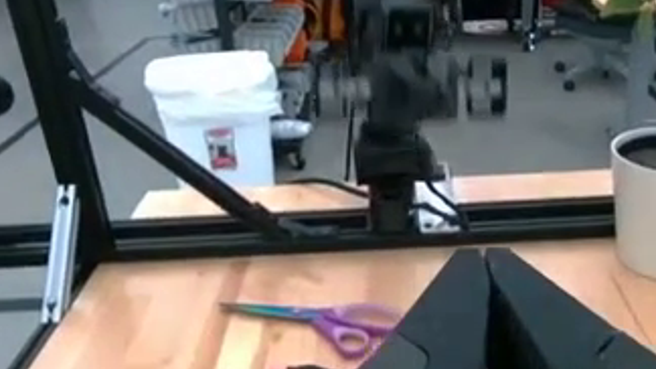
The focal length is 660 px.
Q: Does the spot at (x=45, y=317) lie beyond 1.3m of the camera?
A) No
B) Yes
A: A
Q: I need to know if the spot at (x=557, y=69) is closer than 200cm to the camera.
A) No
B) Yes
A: A
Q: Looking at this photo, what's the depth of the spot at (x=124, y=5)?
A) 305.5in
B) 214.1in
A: B
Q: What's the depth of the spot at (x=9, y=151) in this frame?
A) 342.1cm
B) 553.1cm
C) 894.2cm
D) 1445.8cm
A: A
